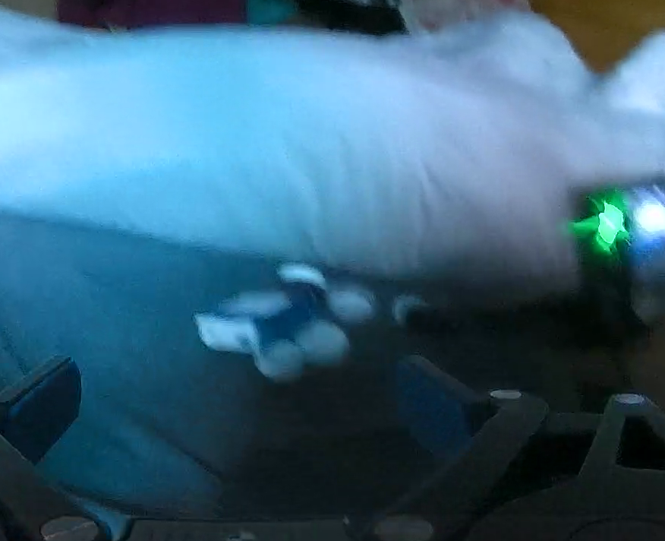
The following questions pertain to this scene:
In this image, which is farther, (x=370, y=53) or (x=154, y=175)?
(x=370, y=53)

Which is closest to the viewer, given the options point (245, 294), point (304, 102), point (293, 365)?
point (293, 365)

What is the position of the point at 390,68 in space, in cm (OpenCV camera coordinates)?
(6.5, -20.9, 56.9)

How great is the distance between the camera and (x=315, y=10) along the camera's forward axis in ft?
5.332

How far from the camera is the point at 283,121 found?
52.0 centimetres

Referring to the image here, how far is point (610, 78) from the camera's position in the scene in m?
0.829

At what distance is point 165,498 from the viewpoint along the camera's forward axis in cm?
28.0

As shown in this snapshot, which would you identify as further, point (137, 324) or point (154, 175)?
point (154, 175)

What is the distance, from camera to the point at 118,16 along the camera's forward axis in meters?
1.434

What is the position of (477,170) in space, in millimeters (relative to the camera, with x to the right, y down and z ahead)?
(141, -92, 525)

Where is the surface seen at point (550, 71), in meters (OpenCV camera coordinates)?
(0.437, -0.373, 1.001)

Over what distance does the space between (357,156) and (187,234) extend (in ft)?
0.578

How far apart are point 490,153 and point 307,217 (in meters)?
0.190

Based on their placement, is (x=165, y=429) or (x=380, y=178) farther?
(x=380, y=178)

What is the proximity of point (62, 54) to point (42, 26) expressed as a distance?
0.345m

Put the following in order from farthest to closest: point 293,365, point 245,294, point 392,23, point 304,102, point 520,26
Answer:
point 392,23 > point 520,26 > point 304,102 > point 245,294 > point 293,365

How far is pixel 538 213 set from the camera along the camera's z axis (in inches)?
20.46

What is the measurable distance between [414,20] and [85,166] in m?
1.056

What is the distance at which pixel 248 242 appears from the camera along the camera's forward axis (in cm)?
52.8

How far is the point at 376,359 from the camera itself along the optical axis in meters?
0.422

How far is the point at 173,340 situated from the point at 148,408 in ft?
0.246

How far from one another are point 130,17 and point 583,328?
147.3 centimetres

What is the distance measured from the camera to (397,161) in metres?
0.521
